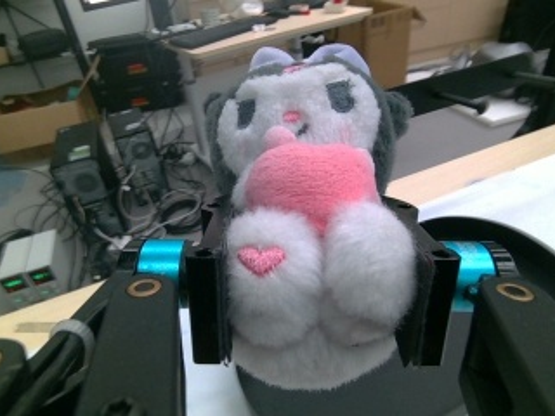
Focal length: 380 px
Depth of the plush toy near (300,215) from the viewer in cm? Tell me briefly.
Looks like 7.7 centimeters.
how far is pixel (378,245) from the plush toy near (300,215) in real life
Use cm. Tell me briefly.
Roughly 1.6 centimeters in a straight line.
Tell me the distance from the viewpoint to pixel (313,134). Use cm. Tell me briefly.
Maybe 8.8 centimeters.
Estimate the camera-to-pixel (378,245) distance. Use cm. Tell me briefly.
It's about 7.1 centimeters away.
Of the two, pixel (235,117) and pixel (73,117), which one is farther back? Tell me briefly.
Pixel (73,117) is further.
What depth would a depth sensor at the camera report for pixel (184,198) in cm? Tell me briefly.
It's 167.3 centimeters away.
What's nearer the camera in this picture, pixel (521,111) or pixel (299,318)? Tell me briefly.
That would be pixel (299,318).
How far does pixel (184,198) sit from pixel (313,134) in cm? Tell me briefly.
Approximately 164.0 centimeters.
